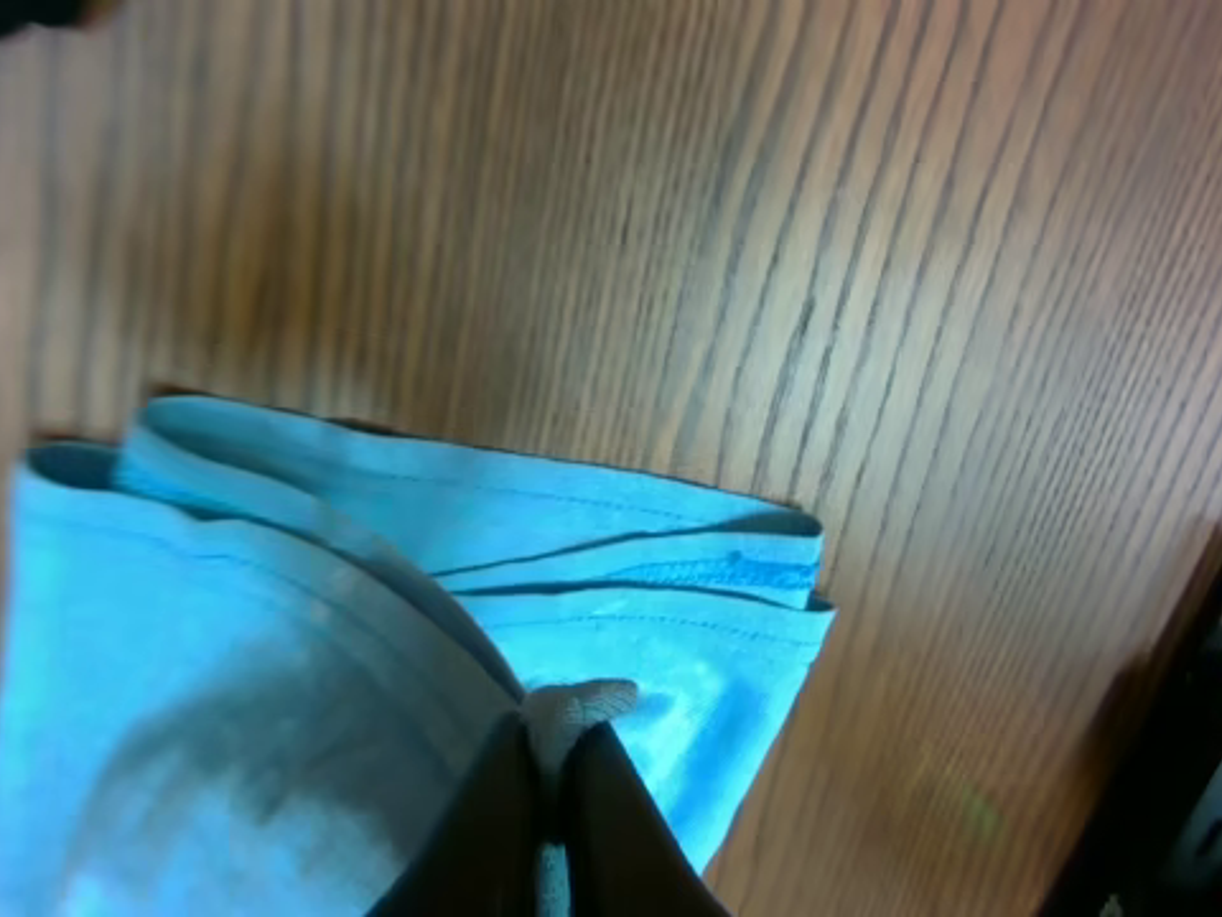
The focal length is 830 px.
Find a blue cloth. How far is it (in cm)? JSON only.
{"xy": [309, 587], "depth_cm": 17.0}
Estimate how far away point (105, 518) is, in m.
0.173
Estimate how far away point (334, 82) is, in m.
0.159
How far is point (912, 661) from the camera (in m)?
0.251
